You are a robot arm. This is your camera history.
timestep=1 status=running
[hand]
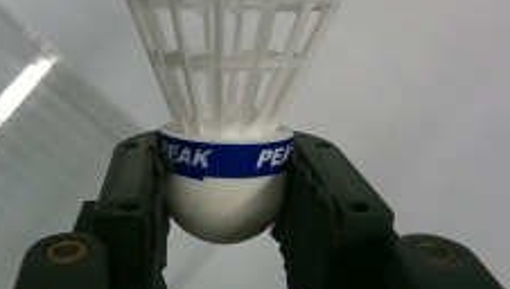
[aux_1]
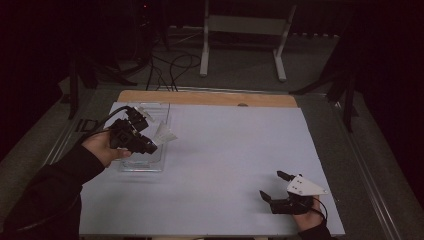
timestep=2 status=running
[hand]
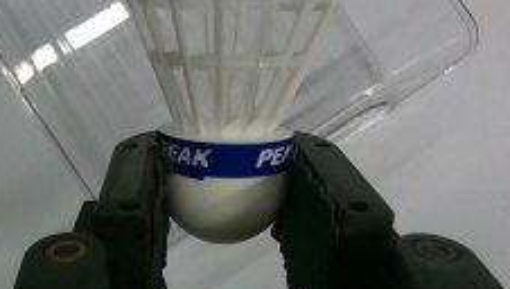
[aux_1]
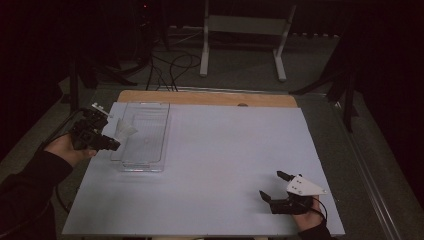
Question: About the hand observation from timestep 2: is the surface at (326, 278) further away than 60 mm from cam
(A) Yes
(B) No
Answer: A

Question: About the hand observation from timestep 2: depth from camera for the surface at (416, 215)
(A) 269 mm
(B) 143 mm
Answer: A

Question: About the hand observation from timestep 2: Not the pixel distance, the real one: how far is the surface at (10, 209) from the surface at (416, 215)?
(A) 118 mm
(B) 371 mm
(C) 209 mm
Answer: C

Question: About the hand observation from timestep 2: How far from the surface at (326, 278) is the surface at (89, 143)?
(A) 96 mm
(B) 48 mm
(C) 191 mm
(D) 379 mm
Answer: C

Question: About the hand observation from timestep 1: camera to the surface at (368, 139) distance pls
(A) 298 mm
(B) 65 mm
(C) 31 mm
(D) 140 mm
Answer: A

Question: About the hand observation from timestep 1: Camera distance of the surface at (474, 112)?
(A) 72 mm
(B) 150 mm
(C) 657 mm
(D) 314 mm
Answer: D

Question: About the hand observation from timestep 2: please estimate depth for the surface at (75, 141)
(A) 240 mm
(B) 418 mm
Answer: A

